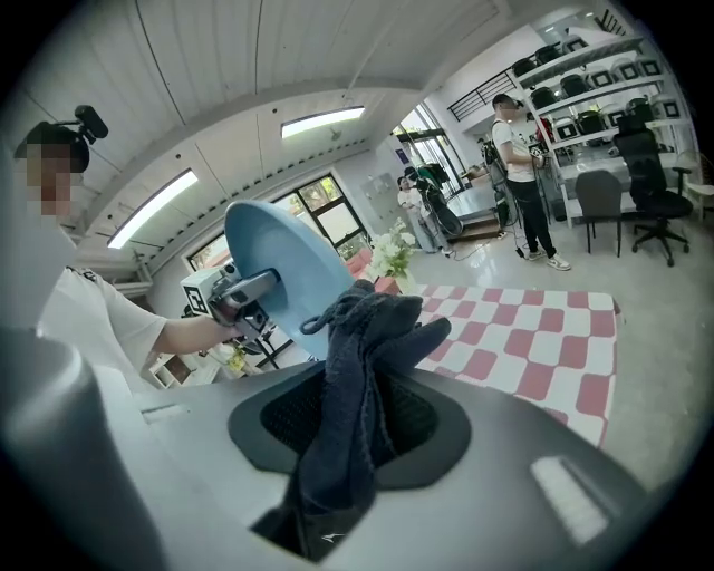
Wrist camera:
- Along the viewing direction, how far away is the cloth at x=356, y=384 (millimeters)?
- The cloth at x=356, y=384 sits about 88 millimeters away.
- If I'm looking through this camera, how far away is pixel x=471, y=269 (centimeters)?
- Roughly 192.6 centimeters.
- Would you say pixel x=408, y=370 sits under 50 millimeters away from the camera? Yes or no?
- no
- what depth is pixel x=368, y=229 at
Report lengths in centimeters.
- Roughly 369.5 centimeters from the viewpoint.
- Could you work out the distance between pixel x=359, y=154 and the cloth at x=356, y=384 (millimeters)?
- Best guess: 4512 millimeters.
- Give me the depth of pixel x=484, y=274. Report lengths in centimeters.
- Roughly 168.3 centimeters.
